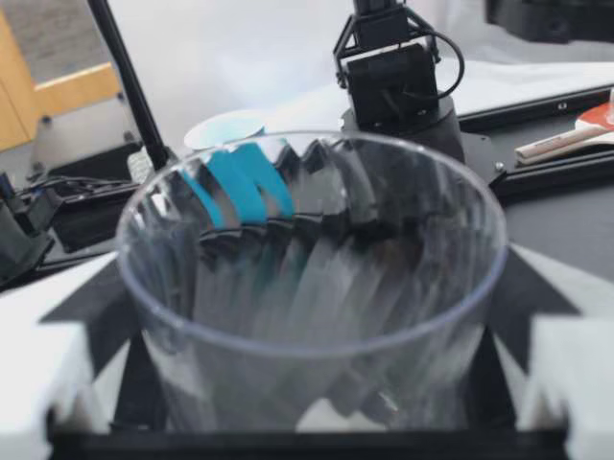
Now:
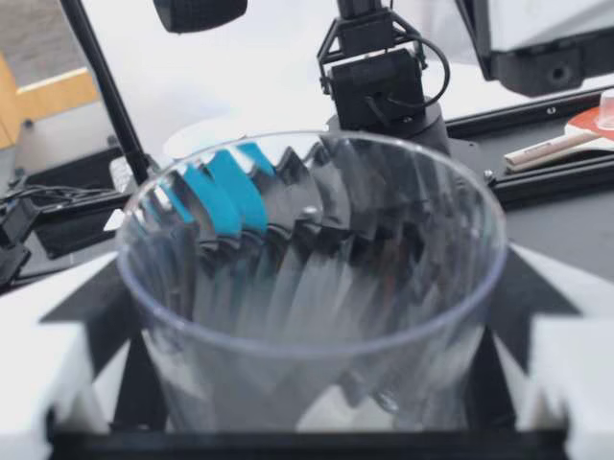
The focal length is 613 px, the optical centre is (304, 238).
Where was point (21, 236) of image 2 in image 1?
[45, 224]
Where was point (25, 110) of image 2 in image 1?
[43, 107]
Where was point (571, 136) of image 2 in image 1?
[581, 131]
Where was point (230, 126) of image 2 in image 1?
[248, 119]
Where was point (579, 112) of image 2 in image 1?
[590, 108]
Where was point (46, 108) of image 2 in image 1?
[65, 104]
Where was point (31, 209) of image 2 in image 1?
[54, 199]
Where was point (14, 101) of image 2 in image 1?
[32, 97]
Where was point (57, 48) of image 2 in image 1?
[74, 45]
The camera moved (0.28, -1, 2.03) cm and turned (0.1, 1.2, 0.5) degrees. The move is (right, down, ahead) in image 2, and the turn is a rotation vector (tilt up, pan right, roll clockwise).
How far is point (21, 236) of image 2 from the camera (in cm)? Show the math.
Match in image 1: (45, 224)
Lens distortion: small
Without the rotation = (45, 224) rotated by (-0.1, -1.2, -0.5) degrees = (30, 227)
Shift in x = 30 - 21 = 9 px, too small to triangulate
Estimated depth ~ 76.3 cm
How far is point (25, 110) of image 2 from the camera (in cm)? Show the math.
Match in image 1: (43, 107)
Lens distortion: small
Without the rotation = (43, 107) rotated by (-0.1, -1.2, -0.5) degrees = (27, 109)
Shift in x = 27 - 25 = 2 px, too small to triangulate
Estimated depth ~ 358.5 cm
